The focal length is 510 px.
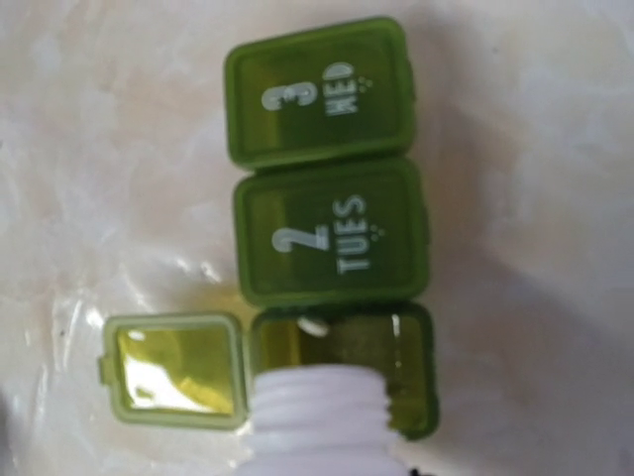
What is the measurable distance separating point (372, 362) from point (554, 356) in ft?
0.146

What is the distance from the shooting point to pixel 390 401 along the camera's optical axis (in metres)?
0.101

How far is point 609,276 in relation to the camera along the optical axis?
0.105 metres

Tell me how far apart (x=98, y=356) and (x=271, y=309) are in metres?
0.075

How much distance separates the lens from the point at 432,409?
100 millimetres

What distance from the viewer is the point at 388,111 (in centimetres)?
9.7

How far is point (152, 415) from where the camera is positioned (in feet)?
0.399

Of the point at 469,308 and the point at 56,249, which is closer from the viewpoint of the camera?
the point at 469,308

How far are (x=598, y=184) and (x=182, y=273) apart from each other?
0.110 meters

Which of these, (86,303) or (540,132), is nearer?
(540,132)

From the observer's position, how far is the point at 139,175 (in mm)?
145

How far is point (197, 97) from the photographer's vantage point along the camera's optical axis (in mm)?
139

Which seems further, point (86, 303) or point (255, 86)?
point (86, 303)

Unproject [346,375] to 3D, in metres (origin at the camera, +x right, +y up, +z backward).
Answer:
(0.006, -0.023, -0.085)

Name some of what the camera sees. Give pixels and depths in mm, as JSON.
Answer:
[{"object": "white bottle", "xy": [317, 416], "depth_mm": 81}]

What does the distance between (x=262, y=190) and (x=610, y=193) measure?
79 millimetres

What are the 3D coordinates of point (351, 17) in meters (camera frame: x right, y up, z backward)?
(0.010, 0.057, -0.124)

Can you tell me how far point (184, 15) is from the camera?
0.140 metres
